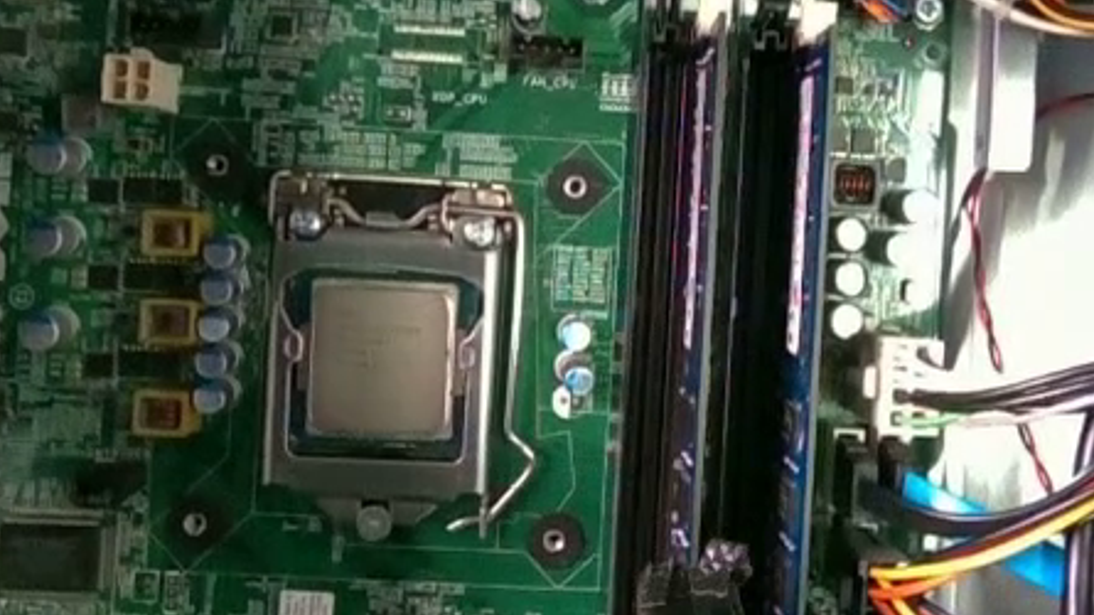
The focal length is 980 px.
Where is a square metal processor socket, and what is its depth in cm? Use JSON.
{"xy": [382, 335], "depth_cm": 20.0}
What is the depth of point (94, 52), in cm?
20.2
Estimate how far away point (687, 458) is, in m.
0.197
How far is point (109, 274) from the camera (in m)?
0.201
